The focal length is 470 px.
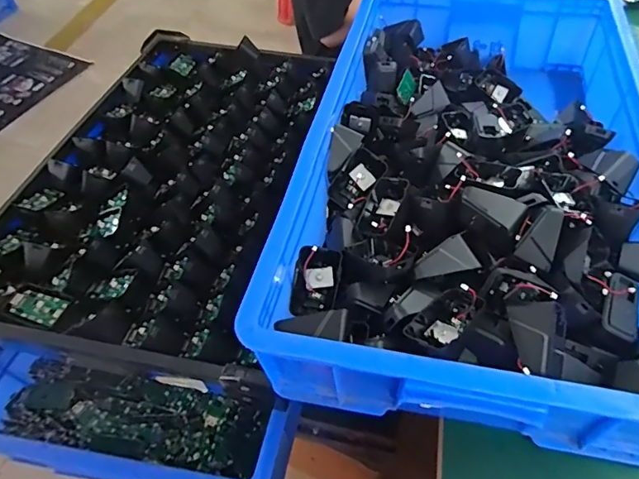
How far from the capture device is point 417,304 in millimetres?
413

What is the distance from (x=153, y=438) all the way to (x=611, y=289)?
0.599m

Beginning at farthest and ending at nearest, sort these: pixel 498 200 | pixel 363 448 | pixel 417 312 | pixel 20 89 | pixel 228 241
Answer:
pixel 20 89
pixel 363 448
pixel 228 241
pixel 498 200
pixel 417 312

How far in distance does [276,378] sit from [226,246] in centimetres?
23.4

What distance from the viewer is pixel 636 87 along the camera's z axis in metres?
0.525

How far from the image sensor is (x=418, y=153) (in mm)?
541

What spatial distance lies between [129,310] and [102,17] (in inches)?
86.20

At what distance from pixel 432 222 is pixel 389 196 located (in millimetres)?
56

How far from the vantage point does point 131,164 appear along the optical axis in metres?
0.723

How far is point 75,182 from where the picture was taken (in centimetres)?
74.2

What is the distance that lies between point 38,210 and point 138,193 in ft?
0.425

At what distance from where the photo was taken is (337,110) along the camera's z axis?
0.568m

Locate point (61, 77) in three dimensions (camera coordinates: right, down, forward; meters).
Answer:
(-1.089, -0.705, 2.086)

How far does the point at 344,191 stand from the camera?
21.49 inches

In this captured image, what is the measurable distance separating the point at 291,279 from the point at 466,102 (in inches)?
15.76

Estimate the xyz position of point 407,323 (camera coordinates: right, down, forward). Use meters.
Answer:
(0.077, 0.070, 0.397)

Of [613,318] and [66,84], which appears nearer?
[613,318]

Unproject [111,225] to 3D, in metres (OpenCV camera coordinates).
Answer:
(-0.285, -0.024, 0.693)

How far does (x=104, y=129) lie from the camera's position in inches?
32.45

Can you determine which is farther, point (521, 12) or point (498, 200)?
point (521, 12)

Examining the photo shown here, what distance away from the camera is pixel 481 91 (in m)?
0.697

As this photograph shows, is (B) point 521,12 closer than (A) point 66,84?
Yes

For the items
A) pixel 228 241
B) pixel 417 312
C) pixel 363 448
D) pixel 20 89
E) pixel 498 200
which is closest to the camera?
pixel 417 312
